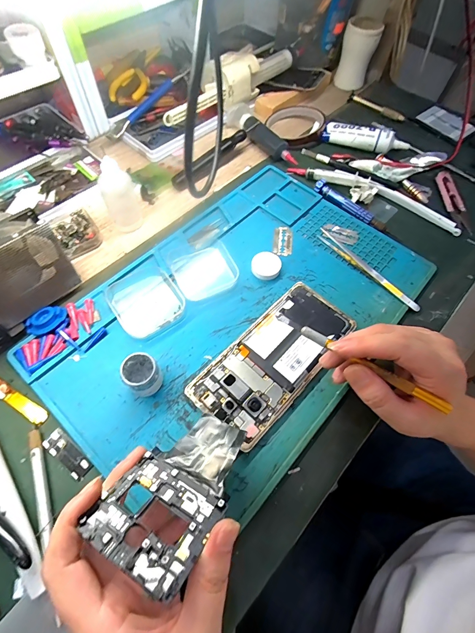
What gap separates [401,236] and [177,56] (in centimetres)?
40.5

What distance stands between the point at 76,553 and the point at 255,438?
138mm

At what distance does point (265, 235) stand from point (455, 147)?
0.330 m

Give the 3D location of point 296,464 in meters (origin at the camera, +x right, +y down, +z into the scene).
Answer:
(0.048, 0.120, 0.261)

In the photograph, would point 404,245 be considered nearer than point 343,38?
Yes

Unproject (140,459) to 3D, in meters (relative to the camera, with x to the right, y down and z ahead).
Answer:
(-0.065, 0.096, 0.216)

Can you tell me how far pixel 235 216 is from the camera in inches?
15.12

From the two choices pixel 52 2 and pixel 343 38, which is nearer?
pixel 52 2

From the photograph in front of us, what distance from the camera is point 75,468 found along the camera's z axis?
253mm

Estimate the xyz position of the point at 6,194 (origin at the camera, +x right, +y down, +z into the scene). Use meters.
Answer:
(-0.281, -0.149, 0.392)

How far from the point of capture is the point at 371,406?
0.776 feet

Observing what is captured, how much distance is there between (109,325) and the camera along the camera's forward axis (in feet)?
1.011

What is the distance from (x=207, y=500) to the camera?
0.653 feet

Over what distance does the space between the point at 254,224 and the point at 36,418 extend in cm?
29.4

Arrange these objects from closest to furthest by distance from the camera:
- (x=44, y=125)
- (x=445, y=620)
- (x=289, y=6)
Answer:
1. (x=445, y=620)
2. (x=44, y=125)
3. (x=289, y=6)

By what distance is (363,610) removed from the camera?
0.360 metres

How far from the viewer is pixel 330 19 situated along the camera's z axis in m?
0.499

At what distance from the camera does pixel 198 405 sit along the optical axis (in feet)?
0.894

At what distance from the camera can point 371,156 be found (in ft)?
1.469

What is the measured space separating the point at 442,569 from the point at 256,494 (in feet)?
0.710

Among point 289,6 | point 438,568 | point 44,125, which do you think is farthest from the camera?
point 289,6

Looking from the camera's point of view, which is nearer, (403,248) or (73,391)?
(73,391)

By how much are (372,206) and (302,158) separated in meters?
0.126
